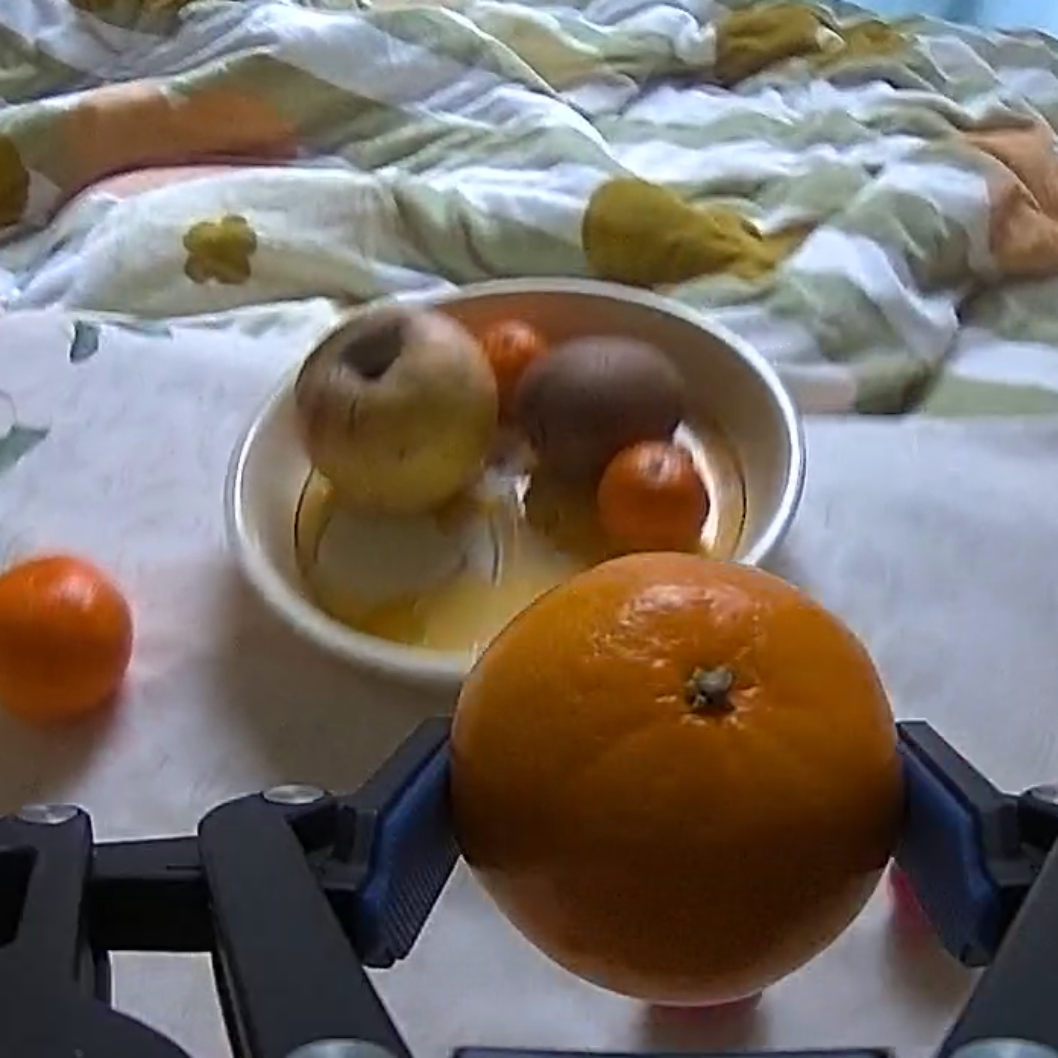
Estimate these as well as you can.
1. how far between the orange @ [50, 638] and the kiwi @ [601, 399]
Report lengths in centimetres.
19.8 centimeters
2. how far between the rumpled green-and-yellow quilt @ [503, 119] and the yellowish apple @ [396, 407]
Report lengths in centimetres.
68.0 centimeters
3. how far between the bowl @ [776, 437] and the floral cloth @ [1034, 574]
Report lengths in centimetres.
10.1 centimeters
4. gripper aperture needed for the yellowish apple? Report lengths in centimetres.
6.7 centimeters
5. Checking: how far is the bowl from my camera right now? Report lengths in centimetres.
38.8 centimeters
